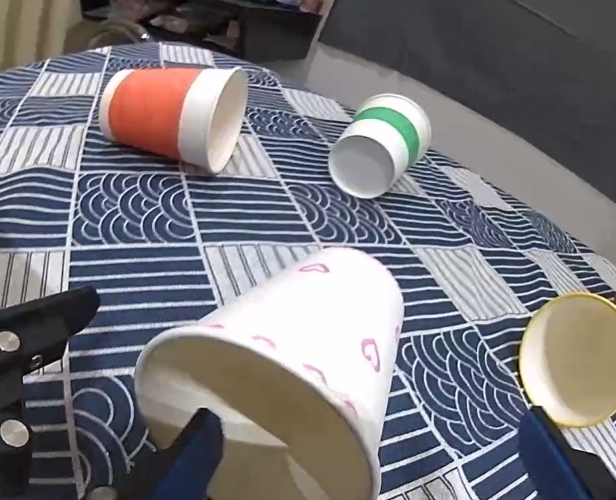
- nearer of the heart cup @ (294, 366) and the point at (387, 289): The heart cup @ (294, 366)
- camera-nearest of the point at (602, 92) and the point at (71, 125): The point at (71, 125)
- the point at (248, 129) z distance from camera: 36 cm
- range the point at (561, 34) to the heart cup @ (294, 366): 102 cm
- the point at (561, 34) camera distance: 72 cm
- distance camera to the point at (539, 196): 91 cm
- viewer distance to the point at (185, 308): 18 cm
